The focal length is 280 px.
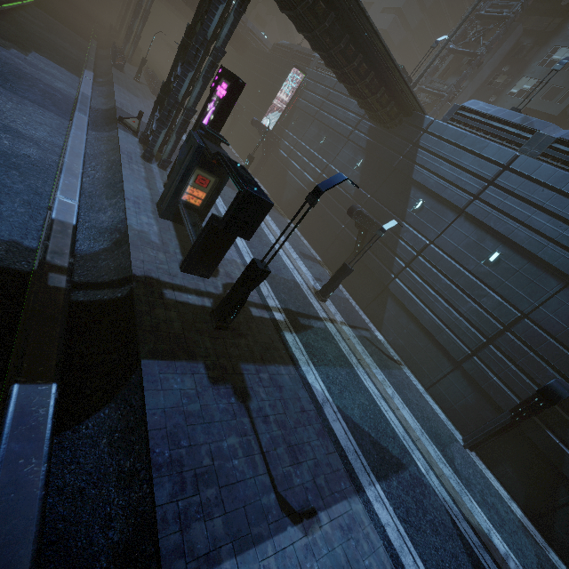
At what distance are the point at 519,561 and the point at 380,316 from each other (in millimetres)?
11524

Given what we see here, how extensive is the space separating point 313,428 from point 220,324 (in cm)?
403

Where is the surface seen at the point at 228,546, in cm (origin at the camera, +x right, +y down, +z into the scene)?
(-95, 439, 477)

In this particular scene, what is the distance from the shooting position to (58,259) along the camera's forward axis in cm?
752

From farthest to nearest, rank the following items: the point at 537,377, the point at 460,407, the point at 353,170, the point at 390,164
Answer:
1. the point at 353,170
2. the point at 390,164
3. the point at 460,407
4. the point at 537,377

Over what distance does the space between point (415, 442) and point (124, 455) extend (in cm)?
1013

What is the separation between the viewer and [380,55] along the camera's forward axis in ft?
53.3

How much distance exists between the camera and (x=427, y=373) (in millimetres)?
15680

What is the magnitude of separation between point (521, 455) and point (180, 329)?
1521cm

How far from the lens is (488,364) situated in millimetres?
13680

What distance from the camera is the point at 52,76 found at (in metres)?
19.7

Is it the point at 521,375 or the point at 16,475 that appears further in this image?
the point at 521,375

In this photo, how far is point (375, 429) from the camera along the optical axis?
9.88 m

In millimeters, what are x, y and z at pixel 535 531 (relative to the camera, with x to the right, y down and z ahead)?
(10056, 9878, 11391)

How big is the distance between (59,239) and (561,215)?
19740 mm

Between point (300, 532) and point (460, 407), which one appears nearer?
point (300, 532)

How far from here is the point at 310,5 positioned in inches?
551

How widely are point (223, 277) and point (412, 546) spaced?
9.76 m

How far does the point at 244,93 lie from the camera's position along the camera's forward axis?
4006 cm

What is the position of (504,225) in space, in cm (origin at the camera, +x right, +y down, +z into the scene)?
(1119, -301, 1447)

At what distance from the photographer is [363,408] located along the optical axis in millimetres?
10406

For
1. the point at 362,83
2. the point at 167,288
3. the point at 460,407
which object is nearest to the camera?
the point at 167,288
